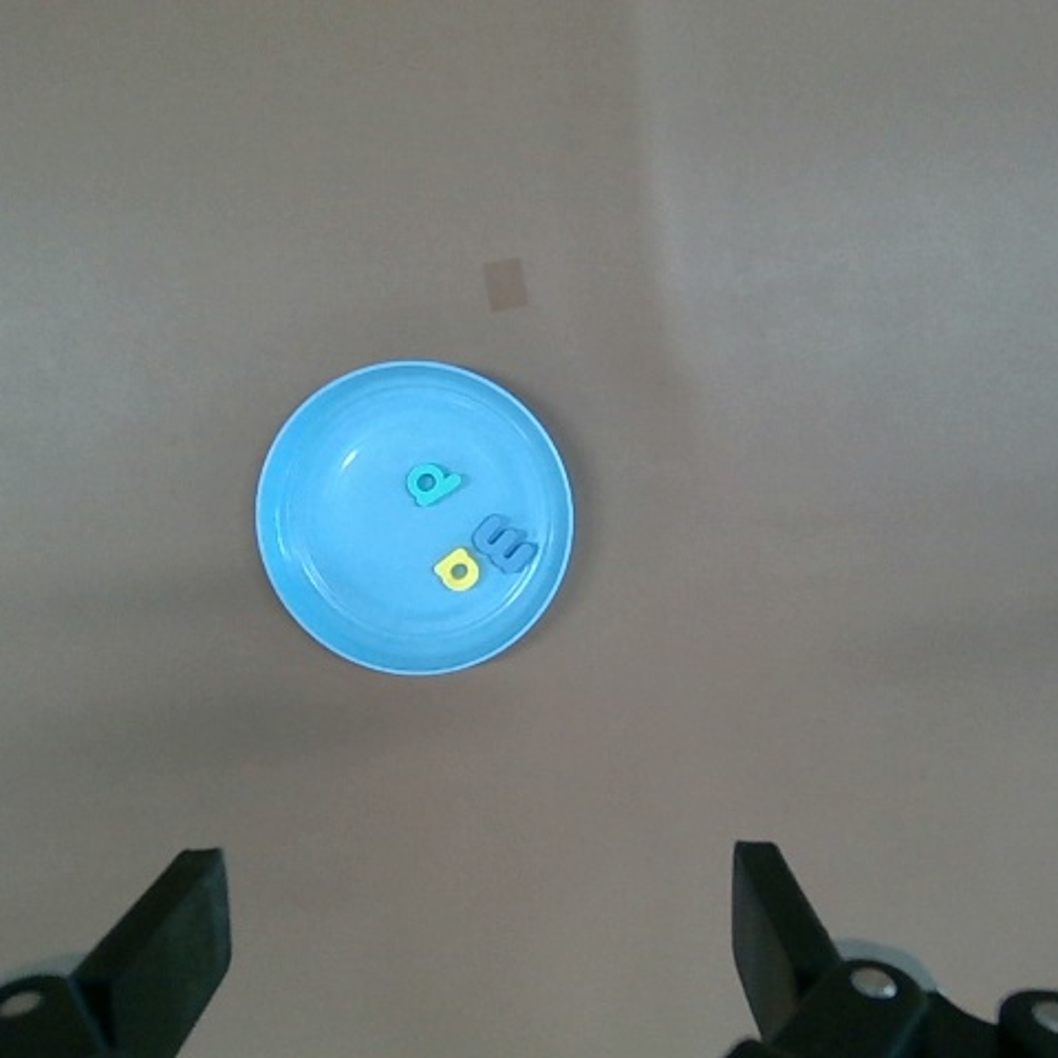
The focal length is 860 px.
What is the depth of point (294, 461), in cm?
53.7
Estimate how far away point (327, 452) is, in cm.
54.4
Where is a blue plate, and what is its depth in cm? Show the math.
Pixel: (415, 512)
Edge pixels: (256, 517), (571, 517)
Span in the image = 571 − 256 = 315 px
Real span ≈ 19.8 cm
Depth = focal length × real span / span in the image = 860 × 19.8 / 315 = 54.1 cm
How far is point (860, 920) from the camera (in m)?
0.60
